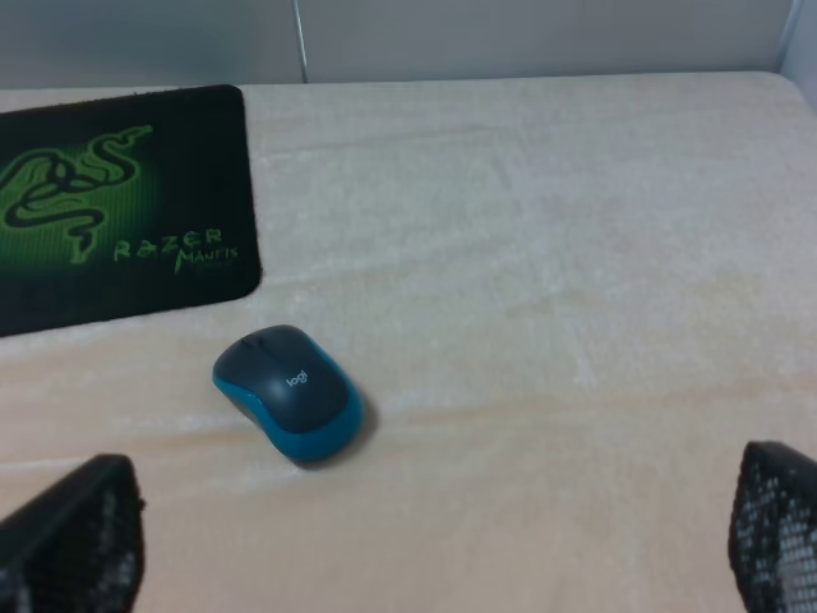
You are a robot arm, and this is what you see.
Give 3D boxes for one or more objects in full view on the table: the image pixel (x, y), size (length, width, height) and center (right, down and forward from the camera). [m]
blue black computer mouse: [286, 383]; [0.086, 0.050, 0.037]; [-0.064, 0.047, 0.414] m

